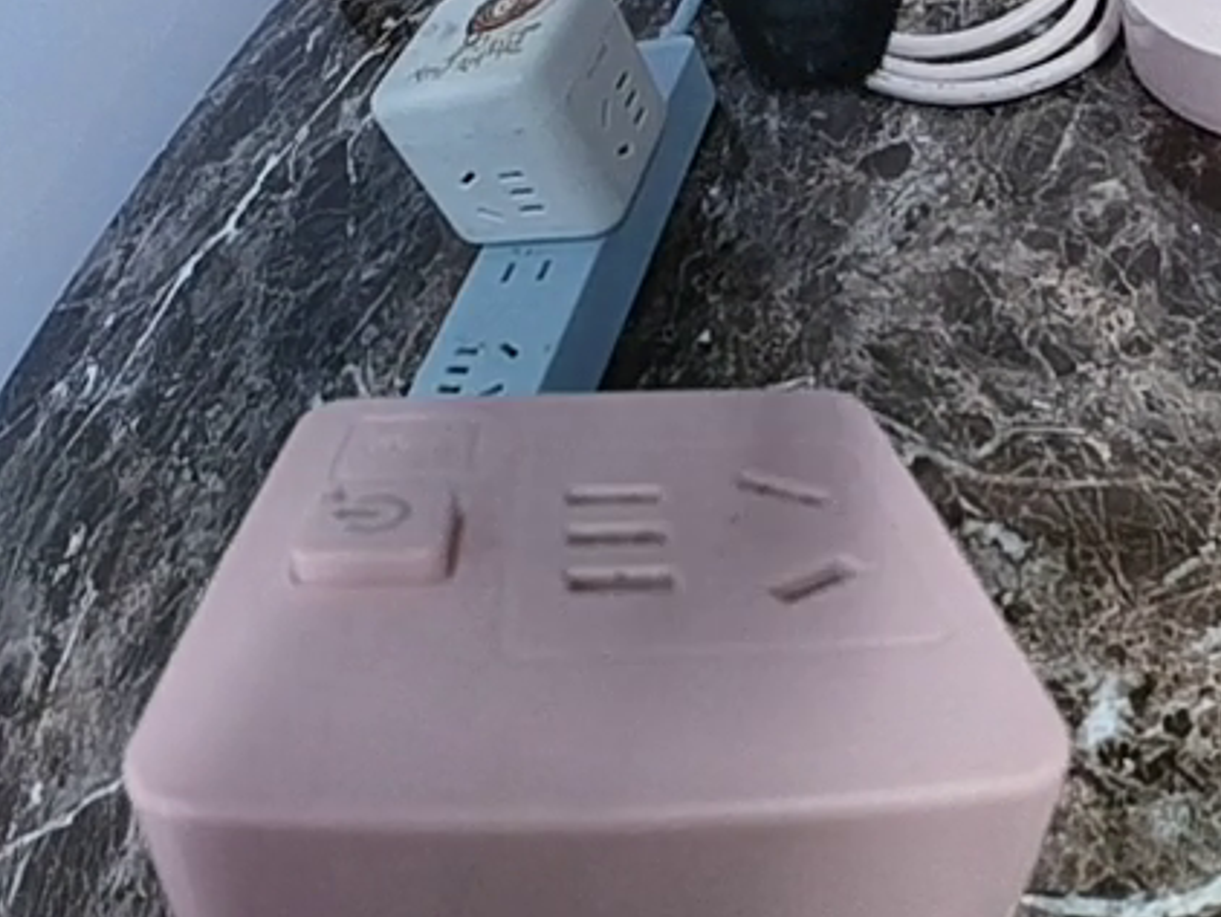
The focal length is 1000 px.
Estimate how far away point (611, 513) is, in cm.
7.9
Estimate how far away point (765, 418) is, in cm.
9.4
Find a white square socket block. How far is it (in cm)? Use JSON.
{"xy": [519, 105], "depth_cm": 23.4}
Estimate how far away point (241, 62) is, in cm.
59.6
